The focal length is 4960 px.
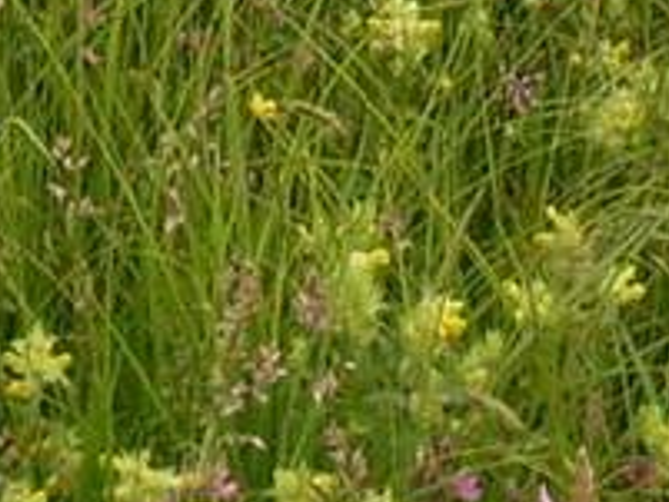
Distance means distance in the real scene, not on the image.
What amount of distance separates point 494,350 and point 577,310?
0.13 m

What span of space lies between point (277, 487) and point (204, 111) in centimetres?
70

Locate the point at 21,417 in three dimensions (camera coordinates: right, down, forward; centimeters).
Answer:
(-17, 9, 269)

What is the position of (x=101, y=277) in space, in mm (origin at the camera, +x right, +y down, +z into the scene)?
(-139, 16, 2970)

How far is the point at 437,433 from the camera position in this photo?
8.67ft

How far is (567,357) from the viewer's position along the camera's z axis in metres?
2.81

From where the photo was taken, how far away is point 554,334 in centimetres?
276

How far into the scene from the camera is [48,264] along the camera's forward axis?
9.78 ft

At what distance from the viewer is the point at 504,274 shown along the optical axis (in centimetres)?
307

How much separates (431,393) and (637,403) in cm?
37

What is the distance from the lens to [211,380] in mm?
2652

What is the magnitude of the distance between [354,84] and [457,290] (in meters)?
0.29

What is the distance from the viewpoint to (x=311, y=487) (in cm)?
244

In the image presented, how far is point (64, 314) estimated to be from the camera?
2.95 m

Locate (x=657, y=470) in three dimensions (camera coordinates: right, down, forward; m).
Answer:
(0.17, 0.11, 2.61)

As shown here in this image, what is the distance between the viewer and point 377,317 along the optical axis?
279cm

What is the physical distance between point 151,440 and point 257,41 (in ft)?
2.10

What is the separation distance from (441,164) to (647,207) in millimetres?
174
